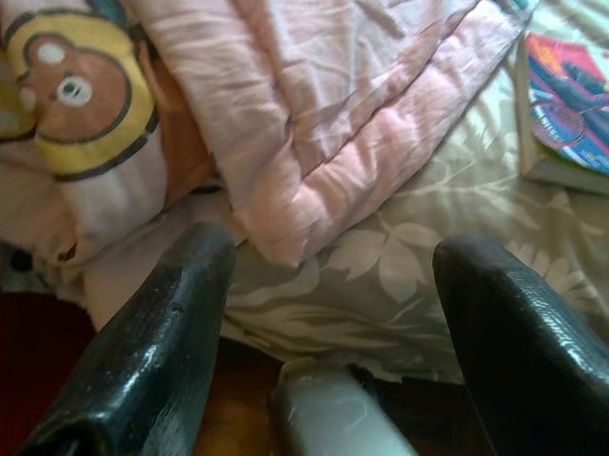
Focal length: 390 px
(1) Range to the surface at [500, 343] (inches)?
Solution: About 2.8 in.
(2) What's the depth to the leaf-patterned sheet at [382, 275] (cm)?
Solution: About 26.8 cm.
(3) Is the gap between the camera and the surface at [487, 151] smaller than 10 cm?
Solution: No.
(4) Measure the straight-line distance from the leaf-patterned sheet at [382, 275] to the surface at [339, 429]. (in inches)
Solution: About 4.1 in.
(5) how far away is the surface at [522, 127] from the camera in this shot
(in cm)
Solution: About 28.4 cm.
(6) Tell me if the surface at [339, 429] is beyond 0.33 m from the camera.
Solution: No.
